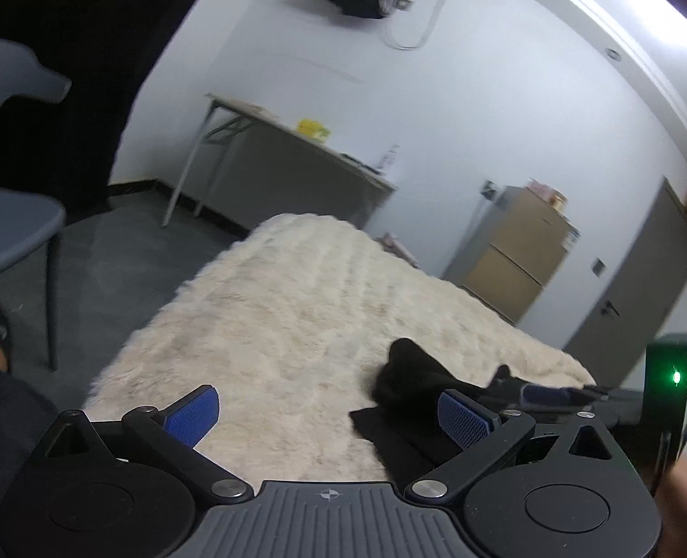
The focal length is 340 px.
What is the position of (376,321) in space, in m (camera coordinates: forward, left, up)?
(0.585, -0.057, -0.073)

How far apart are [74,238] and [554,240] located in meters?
2.142

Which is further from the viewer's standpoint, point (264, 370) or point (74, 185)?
point (74, 185)

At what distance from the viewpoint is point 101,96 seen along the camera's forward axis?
98.8 centimetres

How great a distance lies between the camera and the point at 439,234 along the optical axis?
183.3cm

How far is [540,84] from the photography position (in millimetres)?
1508

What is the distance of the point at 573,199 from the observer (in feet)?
5.503

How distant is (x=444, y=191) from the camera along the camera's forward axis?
176.7 centimetres

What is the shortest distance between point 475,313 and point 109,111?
163.5cm

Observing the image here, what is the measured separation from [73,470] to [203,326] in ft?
1.042

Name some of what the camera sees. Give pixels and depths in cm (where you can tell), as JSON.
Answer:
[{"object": "folding table", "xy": [289, 129], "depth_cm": 134.1}, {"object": "cream fluffy rug", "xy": [273, 307], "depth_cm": 45.4}, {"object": "brown cabinet", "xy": [521, 253], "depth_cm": 142.9}, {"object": "crumpled black garment", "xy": [413, 379]}, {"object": "green light", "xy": [675, 375]}, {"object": "grey chair", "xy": [12, 226]}]

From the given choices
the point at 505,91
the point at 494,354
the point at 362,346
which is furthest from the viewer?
the point at 505,91

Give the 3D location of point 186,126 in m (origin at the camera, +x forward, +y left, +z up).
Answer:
(1.800, 0.958, 0.976)

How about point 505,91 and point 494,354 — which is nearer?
point 494,354

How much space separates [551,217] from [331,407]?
146.3 cm

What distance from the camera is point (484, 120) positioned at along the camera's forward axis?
5.344 ft

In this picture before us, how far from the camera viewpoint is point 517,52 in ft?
4.815

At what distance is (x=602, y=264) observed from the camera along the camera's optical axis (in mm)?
1751
